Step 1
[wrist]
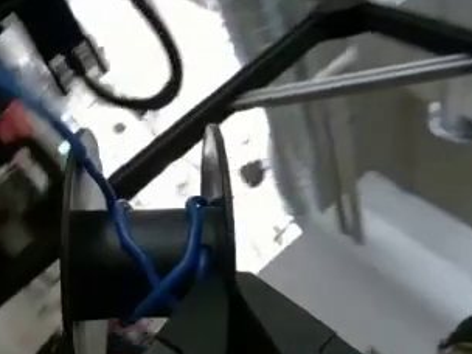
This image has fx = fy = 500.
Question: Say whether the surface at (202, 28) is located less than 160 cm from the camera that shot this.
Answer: no

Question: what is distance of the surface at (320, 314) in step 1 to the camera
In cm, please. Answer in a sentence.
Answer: The depth of the surface at (320, 314) in step 1 is 347 cm.

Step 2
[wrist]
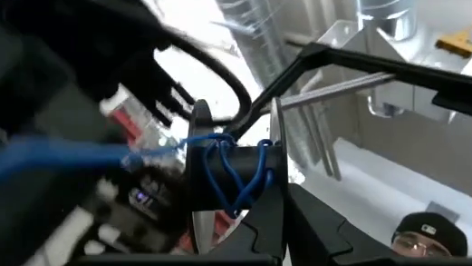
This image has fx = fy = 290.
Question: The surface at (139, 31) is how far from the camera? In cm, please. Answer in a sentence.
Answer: The surface at (139, 31) has a depth from the camera of 14 cm.

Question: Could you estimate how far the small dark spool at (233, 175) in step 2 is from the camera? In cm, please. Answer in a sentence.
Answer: The depth of the small dark spool at (233, 175) in step 2 is 12 cm.

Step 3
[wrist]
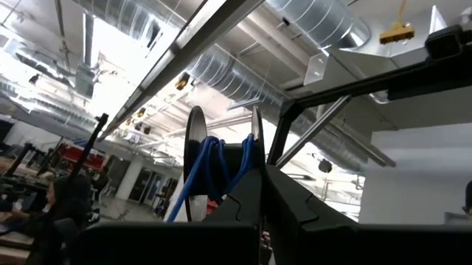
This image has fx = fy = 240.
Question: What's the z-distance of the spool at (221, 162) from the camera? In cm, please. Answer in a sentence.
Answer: The spool at (221, 162) sits 11 cm from the camera.

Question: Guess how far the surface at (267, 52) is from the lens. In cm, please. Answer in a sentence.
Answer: In this image, the depth of the surface at (267, 52) is roughly 267 cm.

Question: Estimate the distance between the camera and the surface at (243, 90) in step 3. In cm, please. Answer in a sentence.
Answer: The camera is separated from the surface at (243, 90) in step 3 by 289 cm.

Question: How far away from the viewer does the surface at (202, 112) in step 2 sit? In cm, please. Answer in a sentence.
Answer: The estimated depth of the surface at (202, 112) in step 2 from the camera is 14 cm.

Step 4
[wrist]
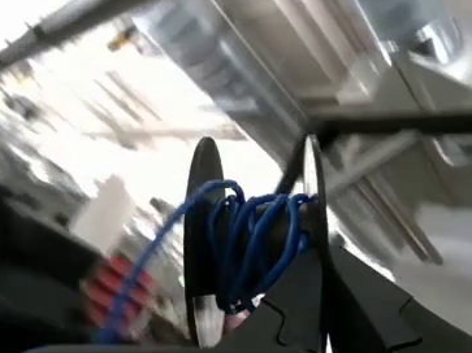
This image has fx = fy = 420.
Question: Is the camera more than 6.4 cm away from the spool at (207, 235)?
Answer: yes

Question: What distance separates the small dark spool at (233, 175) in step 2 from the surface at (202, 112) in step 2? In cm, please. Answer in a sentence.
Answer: Between the small dark spool at (233, 175) in step 2 and the surface at (202, 112) in step 2, the distance is 4 cm.

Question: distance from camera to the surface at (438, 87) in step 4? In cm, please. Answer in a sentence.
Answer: The photo places the surface at (438, 87) in step 4 at a depth of 170 cm.

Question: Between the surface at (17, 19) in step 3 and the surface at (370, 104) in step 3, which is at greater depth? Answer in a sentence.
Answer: Given the surface at (17, 19) in step 3 and the surface at (370, 104) in step 3, the farther one from the lens is the surface at (17, 19) in step 3.

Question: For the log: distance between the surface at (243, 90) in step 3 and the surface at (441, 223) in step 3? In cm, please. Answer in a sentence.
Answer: The distance of the surface at (243, 90) in step 3 from the surface at (441, 223) in step 3 is about 263 cm.

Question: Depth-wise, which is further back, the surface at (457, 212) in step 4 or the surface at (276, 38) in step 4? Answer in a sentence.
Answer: Comparing how far the surface at (457, 212) in step 4 and the surface at (276, 38) in step 4 are from the camera, the farther is the surface at (457, 212) in step 4.

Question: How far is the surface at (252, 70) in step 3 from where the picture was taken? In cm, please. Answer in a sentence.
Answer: Relative to the camera, the surface at (252, 70) in step 3 sits at a depth of 294 cm.

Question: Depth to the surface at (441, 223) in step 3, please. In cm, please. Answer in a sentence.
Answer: Along the camera's viewing axis, the surface at (441, 223) in step 3 is 256 cm out.

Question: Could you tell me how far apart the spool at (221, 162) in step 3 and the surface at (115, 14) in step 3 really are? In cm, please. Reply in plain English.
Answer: Straight-line distance, the spool at (221, 162) in step 3 to the surface at (115, 14) in step 3: 268 cm.

